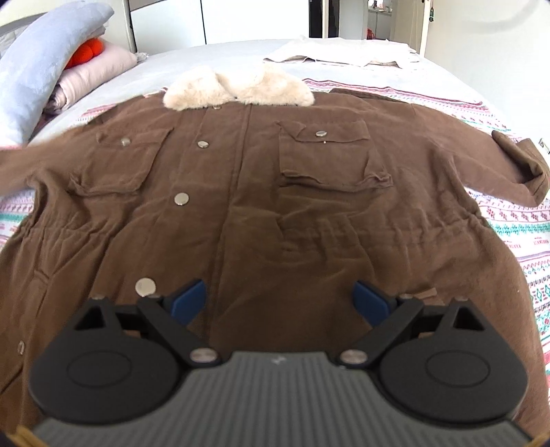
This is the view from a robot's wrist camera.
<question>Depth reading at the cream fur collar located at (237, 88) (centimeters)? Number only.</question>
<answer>39.5</answer>
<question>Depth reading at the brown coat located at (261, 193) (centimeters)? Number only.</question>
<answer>23.3</answer>
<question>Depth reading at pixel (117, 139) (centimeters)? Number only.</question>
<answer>32.0</answer>
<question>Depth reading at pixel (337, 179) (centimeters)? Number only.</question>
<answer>24.4</answer>
